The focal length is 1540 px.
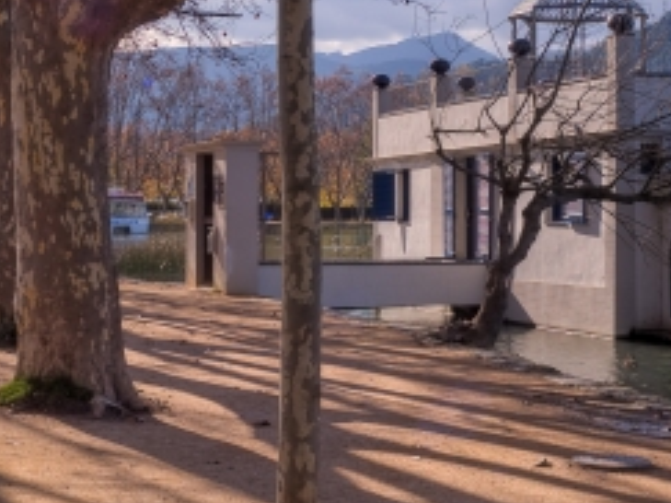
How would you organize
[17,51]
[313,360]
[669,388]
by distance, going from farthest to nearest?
[669,388] > [17,51] > [313,360]

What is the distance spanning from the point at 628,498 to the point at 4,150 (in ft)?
25.4

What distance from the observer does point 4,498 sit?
806 cm

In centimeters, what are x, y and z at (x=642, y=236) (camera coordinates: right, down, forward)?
(659, -36, 3402)

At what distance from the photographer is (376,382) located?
15.3 meters

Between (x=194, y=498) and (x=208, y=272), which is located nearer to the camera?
(x=194, y=498)

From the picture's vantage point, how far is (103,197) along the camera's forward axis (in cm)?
1065

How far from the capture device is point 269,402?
1306cm

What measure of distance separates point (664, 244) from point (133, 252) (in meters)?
17.7

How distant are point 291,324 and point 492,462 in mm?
5262

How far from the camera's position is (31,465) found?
9.02 meters

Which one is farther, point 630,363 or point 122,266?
point 122,266

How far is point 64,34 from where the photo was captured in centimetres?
1006

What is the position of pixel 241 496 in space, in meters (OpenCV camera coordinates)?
(-0.53, 1.35, 8.69)

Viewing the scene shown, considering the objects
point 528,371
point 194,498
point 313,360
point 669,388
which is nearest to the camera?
point 313,360

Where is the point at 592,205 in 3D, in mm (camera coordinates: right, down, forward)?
(5724, -1047, 35156)

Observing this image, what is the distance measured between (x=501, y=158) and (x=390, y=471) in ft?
45.0

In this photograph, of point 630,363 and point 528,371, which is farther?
point 630,363

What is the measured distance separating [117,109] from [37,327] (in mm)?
49474

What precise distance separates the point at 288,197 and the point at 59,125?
16.2 ft

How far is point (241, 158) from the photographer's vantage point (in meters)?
28.5

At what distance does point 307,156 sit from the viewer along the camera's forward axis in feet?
18.4

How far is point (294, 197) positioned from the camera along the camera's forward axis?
18.2 ft
